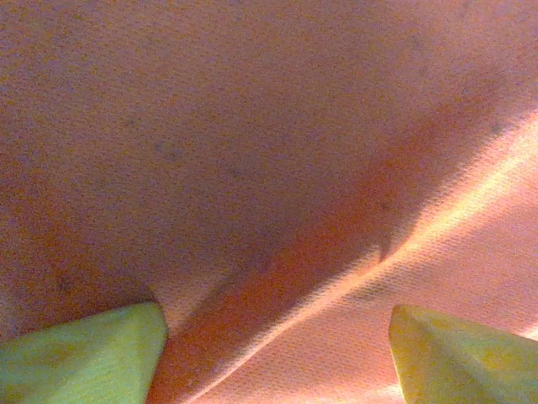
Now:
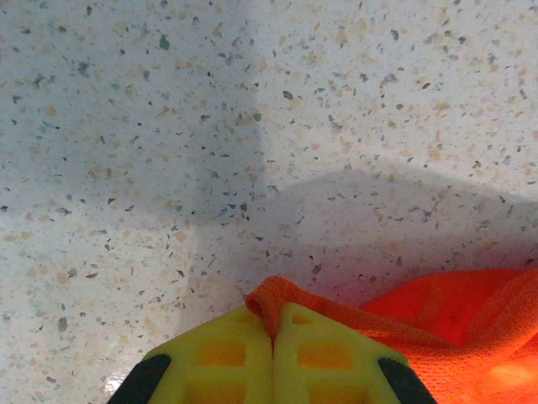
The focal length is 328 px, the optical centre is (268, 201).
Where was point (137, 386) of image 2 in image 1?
on the gripper
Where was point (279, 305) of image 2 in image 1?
on the gripper
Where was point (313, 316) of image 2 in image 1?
on the gripper
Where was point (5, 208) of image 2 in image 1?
out of view
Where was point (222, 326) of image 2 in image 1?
on the gripper
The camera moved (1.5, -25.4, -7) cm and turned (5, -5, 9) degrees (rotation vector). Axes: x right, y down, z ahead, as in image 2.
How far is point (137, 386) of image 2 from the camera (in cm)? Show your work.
Same point in image 1: it moves with the camera, so can't triangulate
Depth by eye ≈ 5.5 cm
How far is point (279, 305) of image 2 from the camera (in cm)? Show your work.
Same point in image 1: it moves with the camera, so can't triangulate
Depth by eye ≈ 8.5 cm
